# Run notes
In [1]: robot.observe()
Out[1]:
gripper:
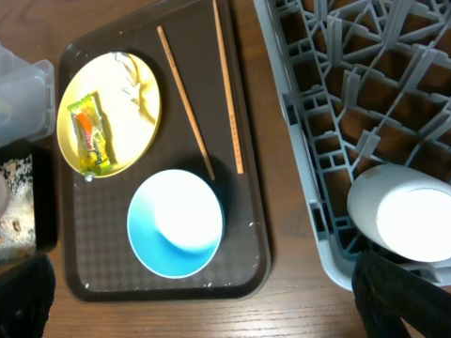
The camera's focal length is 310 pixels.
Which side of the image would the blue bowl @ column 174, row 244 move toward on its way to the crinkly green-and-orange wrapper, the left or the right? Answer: left
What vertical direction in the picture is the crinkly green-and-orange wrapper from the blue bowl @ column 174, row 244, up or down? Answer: up
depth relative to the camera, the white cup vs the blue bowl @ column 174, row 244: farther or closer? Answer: closer
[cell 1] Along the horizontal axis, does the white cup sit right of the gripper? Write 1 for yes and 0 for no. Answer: 1
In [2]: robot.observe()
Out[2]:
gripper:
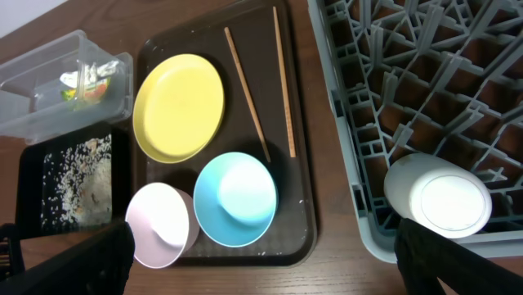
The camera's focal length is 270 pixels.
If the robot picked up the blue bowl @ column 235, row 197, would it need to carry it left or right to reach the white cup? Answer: right
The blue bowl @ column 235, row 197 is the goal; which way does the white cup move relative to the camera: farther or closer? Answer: farther
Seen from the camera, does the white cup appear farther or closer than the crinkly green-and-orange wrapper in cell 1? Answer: closer
